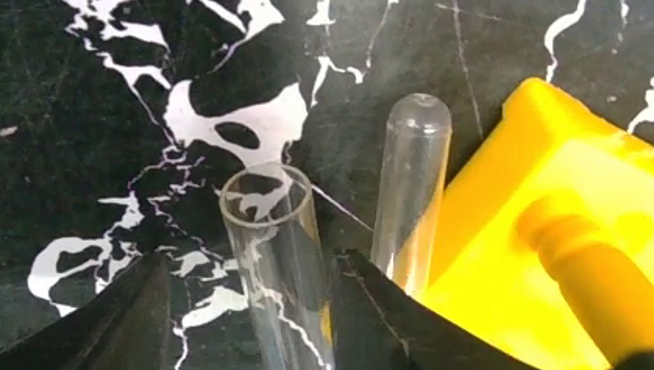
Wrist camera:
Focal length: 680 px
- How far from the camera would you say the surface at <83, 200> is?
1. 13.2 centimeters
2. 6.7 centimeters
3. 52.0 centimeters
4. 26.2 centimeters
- 1
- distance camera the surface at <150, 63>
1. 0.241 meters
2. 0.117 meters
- 2
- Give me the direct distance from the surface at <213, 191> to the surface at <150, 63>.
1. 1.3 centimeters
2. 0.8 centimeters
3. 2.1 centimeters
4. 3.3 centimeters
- 4
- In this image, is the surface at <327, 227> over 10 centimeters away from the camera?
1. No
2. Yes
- 2
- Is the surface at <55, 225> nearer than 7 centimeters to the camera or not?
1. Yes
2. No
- 2
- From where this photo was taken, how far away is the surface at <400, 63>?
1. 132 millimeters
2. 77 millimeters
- 1
